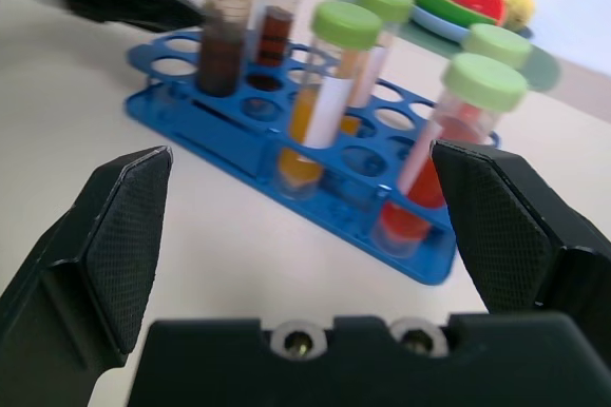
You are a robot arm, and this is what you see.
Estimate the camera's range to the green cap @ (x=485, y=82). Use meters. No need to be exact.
Approximately 0.18 meters.
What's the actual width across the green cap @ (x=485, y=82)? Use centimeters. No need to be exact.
3 centimeters, roughly.
